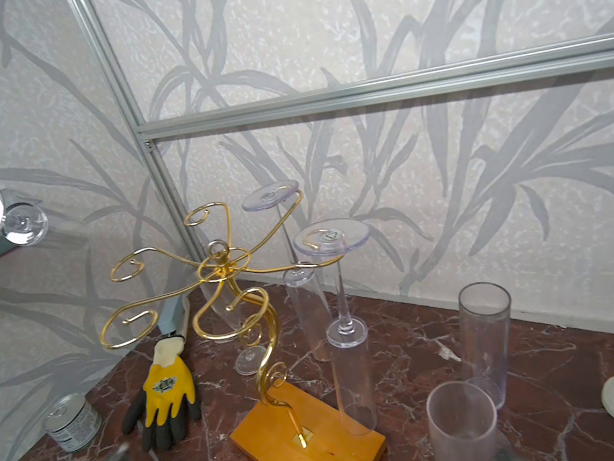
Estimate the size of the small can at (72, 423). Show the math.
Real span ≈ 9.3 cm
Edge pixels: (55, 404), (90, 441)
Span in the image = √((90 - 55)² + (441 - 404)²) = 51 px
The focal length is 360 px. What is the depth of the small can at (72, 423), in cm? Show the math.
Depth = focal length · real span / span in the image = 360 · 9.3 / 51 = 65.6 cm
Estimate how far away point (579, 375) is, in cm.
51.9
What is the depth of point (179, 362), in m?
0.725
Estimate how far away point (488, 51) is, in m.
0.485
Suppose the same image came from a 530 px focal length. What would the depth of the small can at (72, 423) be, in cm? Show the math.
Depth = focal length · real span / span in the image = 530 · 9.3 / 51 = 96.6 cm
